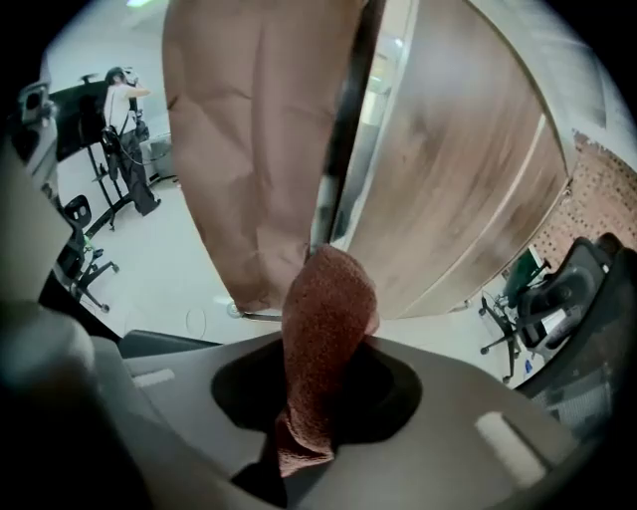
Along the viewing direction, how far away is the point at (356, 241)?
9.9 inches or so.
Is the point at (266, 256) further away from the camera than the point at (250, 184)?
Yes.
Which is further off, the point at (359, 258) or the point at (250, 254)?
The point at (250, 254) is the more distant one.
